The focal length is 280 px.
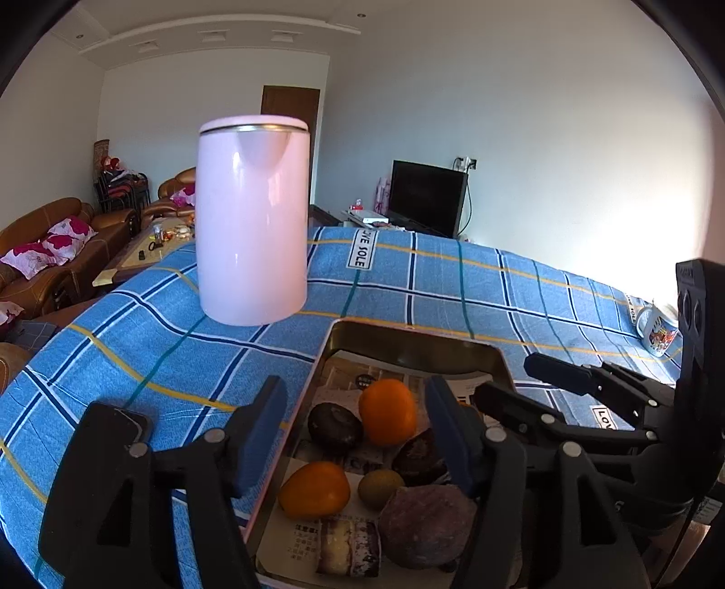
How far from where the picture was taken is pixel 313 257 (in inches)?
16.30

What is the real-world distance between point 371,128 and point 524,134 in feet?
6.064

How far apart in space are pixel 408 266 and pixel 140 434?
0.386 m

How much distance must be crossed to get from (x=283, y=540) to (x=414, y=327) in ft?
0.833

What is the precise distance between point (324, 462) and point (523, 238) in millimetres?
1596

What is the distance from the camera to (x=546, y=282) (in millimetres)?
407

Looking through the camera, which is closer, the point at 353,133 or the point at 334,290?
the point at 334,290

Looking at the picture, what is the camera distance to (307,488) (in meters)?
0.119

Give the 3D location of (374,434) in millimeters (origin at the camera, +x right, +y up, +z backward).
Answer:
(12, -76, -158)

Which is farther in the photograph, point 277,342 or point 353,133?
point 353,133

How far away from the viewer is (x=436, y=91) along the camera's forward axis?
1.574 m

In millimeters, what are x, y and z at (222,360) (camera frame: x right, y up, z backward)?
(-120, -46, -229)

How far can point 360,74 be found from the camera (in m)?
2.405

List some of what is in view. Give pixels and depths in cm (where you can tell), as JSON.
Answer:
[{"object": "tall pink kettle", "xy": [252, 226], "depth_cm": 24.3}, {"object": "small greenish fruit", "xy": [380, 489], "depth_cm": 13.0}, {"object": "printed mug", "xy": [656, 330]}, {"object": "metal tin", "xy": [412, 350], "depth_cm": 24.0}, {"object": "striped slice", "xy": [349, 547], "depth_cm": 9.1}]

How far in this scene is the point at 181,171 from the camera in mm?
3019

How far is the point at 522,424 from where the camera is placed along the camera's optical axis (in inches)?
4.20

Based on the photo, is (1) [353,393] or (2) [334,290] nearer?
(1) [353,393]

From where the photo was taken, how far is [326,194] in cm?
381.6
